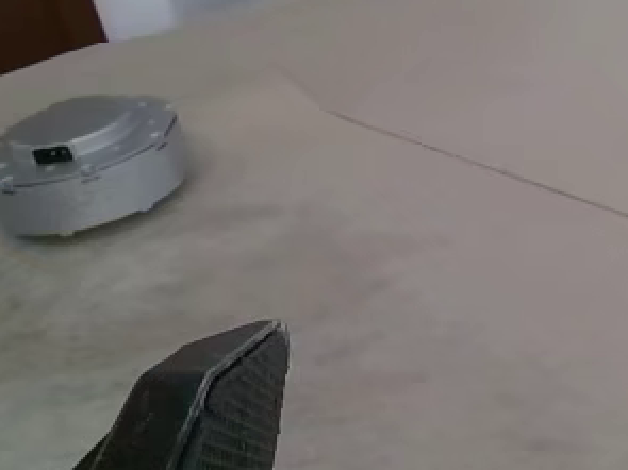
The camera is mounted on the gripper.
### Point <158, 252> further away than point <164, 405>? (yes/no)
yes

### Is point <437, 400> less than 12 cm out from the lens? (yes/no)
no

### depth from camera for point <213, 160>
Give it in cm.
45.7 cm

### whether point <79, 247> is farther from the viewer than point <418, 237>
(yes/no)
yes

